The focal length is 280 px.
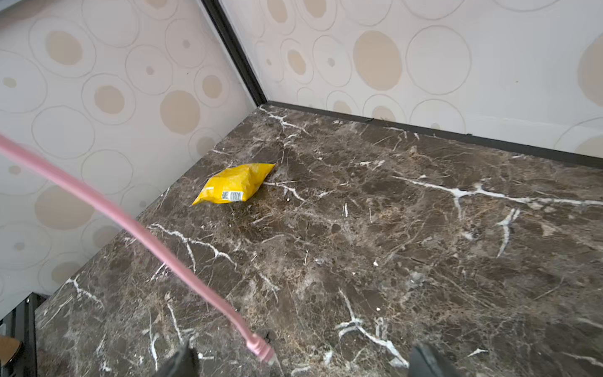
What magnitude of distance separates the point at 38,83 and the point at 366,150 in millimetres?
657

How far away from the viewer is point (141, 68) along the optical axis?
0.68m

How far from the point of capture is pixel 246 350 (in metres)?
0.36

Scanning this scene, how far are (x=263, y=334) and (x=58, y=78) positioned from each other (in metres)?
0.64

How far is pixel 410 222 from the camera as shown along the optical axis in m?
0.39

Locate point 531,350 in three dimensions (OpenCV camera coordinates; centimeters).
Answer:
(21.1, 14.0, 25.1)

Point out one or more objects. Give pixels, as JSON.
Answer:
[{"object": "cable plug", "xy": [262, 349]}]

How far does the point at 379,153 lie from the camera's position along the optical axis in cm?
50.3

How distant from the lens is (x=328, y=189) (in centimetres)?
49.3

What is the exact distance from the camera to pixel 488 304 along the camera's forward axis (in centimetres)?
28.8

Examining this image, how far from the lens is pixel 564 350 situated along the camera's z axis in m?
0.24

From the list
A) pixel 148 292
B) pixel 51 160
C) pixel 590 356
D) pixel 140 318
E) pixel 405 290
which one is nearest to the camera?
pixel 590 356

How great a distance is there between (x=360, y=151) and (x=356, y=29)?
20.2 centimetres

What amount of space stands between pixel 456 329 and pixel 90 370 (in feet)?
1.74

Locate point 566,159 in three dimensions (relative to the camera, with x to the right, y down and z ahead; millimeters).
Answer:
(347, -35, 365)

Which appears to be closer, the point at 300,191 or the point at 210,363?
the point at 210,363

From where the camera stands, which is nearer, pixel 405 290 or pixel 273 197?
pixel 405 290

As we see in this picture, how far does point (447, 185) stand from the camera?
15.89 inches
